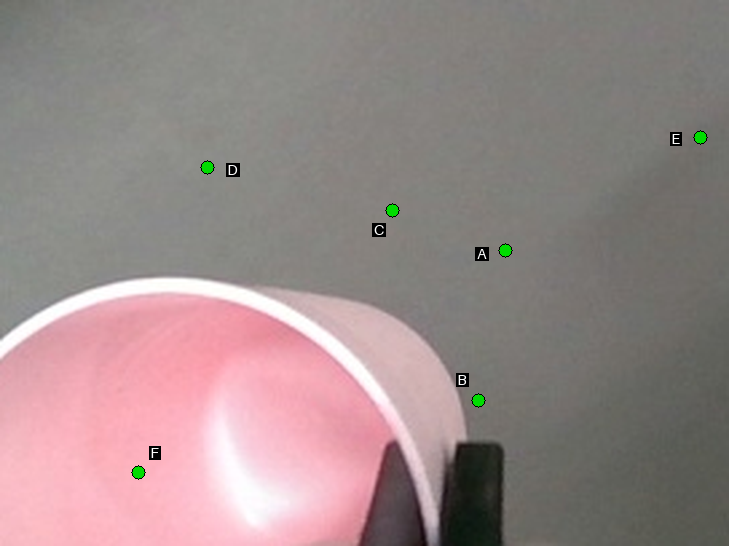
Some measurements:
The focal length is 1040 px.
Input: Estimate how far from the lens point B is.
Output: The distance between the lens and point B is 25.1 inches.
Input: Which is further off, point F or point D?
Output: Out of point F and point D, the one further from the camera is point D.
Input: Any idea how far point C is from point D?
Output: Straight-line distance, point C to point D: 4.5 inches.
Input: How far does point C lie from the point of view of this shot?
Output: Measured from the camera, point C is 24.1 inches away.
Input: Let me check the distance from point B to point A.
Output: The distance from point B to point A is 3.8 inches.
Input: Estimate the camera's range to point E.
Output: Point E has a depth from the camera of 21.6 inches.
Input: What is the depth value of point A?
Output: Measured from the camera, point A is 23.7 inches away.
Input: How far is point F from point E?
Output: The 3D distance between point F and point E comes to 16.9 inches.
